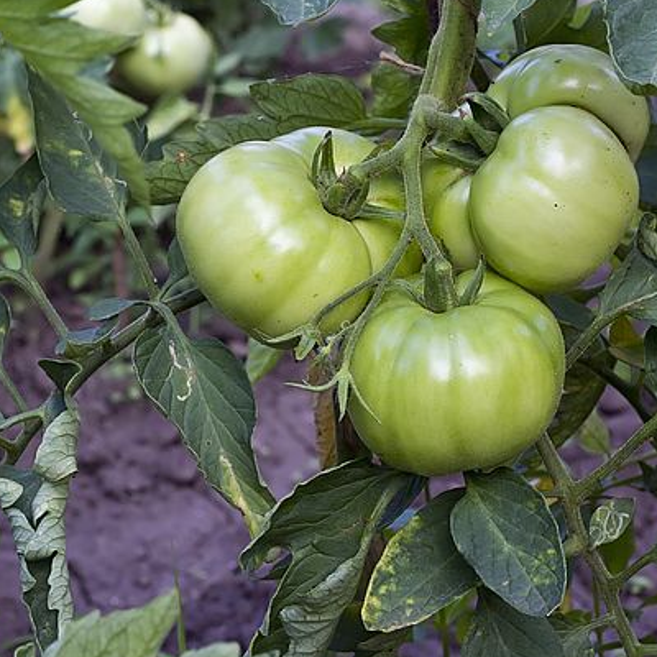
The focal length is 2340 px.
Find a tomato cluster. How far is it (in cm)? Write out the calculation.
Location: (475, 222)
Endpoints: (242, 327), (636, 183)
Size in the image = √((636 - 242)² + (327 - 183)²) = 419 px
Physical size ≈ 15.1 cm
Depth = focal length × physical size / size in the image = 2340 × 15.1 / 419 = 84.3 cm
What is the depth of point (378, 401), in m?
0.834
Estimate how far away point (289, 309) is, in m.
0.852
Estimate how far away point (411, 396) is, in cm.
82.3
